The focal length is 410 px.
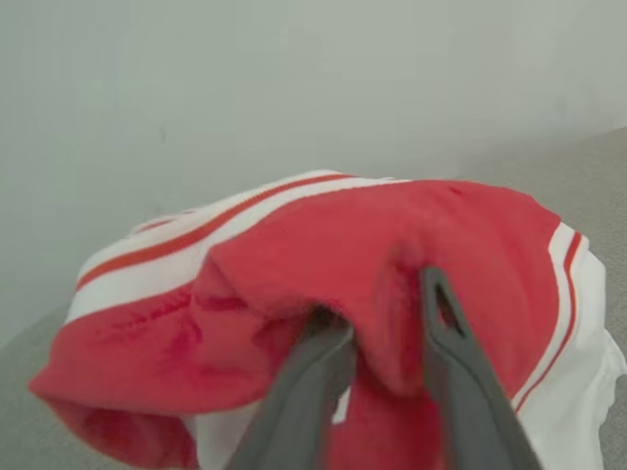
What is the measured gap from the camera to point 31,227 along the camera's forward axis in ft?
1.519

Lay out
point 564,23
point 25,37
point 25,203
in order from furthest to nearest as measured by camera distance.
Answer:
point 564,23 → point 25,203 → point 25,37

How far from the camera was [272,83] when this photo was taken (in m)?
0.460

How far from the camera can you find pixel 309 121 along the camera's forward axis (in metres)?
0.497

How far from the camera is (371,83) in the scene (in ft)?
1.619

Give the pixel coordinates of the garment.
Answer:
(362, 244)

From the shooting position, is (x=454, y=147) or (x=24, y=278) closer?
(x=24, y=278)

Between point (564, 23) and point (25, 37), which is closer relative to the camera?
point (25, 37)

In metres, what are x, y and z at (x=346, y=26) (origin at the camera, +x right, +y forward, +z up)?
(0.036, 0.448, 0.225)

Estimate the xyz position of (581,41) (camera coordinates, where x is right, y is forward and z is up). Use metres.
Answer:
(0.392, 0.548, 0.290)

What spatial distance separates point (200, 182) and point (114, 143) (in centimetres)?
9.0

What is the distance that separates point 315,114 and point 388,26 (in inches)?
5.06

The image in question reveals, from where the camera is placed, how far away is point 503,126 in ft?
1.942

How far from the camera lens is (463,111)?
0.557 metres

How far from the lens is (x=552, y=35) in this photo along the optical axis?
52.7 cm

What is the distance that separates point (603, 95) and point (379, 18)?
0.446 m

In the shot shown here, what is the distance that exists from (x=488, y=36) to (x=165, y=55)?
380mm

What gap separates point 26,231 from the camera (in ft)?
1.521
